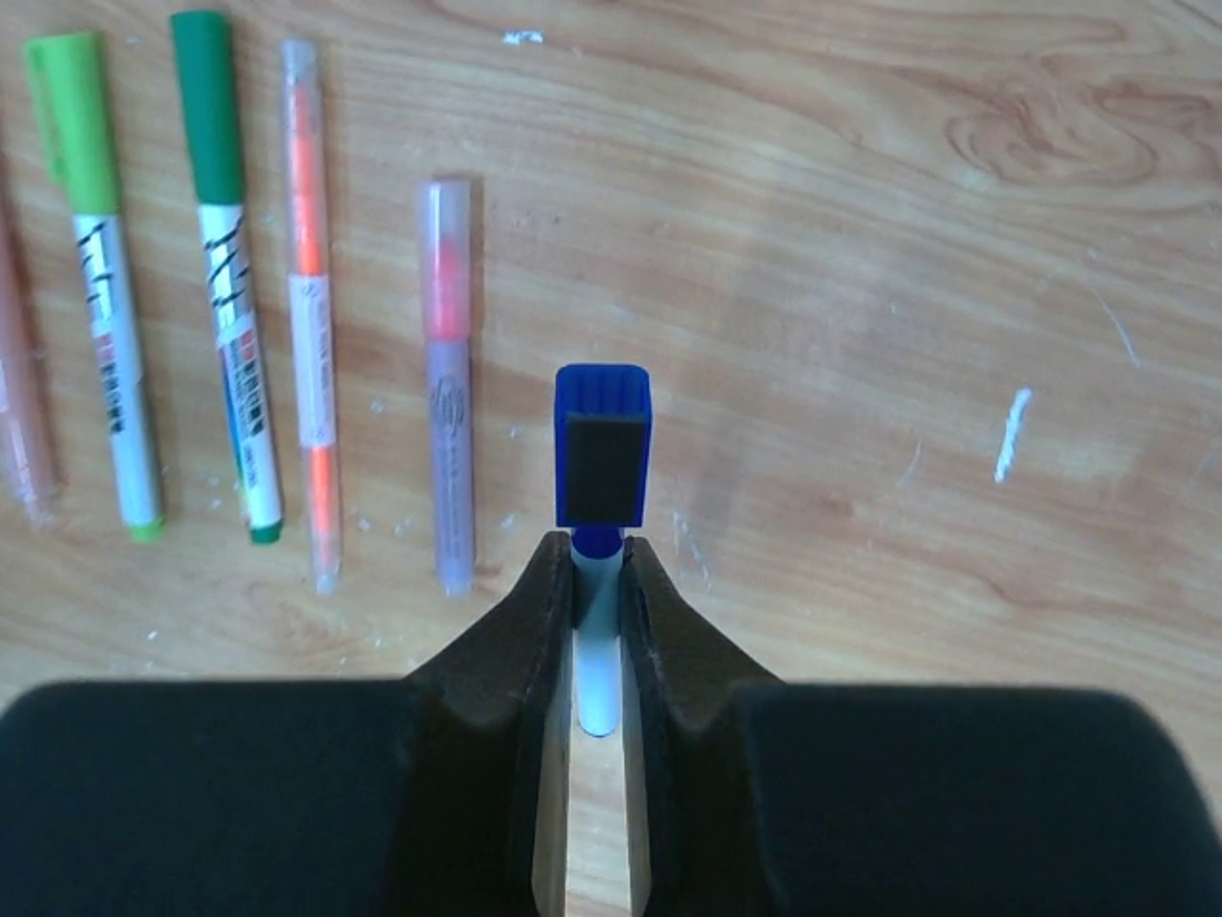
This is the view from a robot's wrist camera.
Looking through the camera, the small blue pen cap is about 10 centimeters away.
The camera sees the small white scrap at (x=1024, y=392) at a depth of 19 centimeters.
